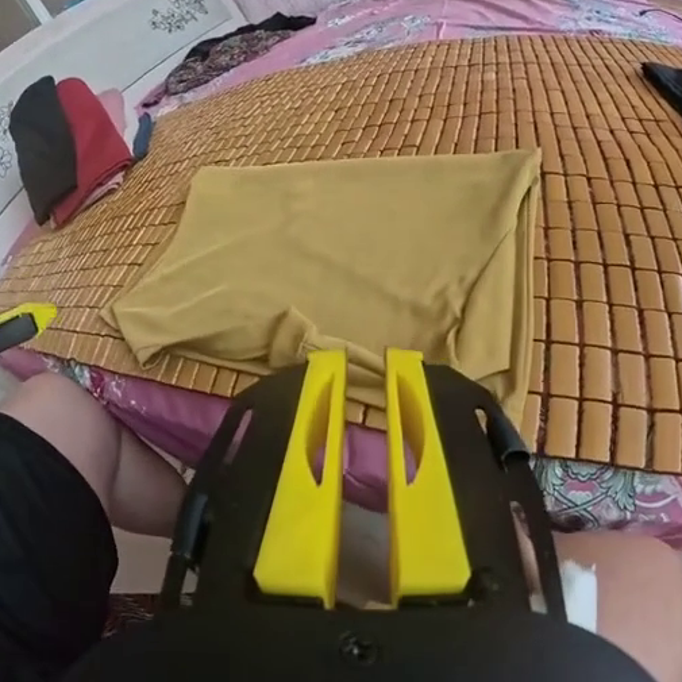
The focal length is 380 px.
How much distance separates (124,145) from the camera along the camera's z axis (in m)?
0.784

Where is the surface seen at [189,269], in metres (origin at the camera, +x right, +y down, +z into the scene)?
(-0.192, -0.090, 0.454)

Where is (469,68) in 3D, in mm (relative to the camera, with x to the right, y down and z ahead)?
(228, -504, 566)

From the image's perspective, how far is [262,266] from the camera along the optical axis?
1.345 feet

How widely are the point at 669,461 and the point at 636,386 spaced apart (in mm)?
58

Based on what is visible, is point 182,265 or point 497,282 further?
point 182,265

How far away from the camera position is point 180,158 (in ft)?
2.397

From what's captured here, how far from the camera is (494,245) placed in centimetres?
31.1

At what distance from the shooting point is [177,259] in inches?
18.69

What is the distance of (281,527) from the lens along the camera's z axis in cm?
6.6

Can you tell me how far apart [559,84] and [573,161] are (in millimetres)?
258

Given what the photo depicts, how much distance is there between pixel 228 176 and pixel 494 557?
0.590 meters

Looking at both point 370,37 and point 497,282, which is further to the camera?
point 370,37

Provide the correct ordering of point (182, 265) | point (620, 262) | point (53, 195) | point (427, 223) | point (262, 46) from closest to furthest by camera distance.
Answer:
point (620, 262), point (427, 223), point (182, 265), point (53, 195), point (262, 46)

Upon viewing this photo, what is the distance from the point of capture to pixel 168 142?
2.755 feet

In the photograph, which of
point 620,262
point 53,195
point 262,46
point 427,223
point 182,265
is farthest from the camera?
point 262,46

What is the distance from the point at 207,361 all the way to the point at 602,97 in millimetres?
650

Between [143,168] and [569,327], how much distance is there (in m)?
0.941

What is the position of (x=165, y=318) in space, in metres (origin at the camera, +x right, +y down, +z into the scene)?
(-0.204, -0.027, 0.413)

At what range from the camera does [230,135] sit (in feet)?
2.301

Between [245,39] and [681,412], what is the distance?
163.2cm

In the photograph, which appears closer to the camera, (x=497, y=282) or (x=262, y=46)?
(x=497, y=282)

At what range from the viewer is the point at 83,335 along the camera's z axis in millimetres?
484
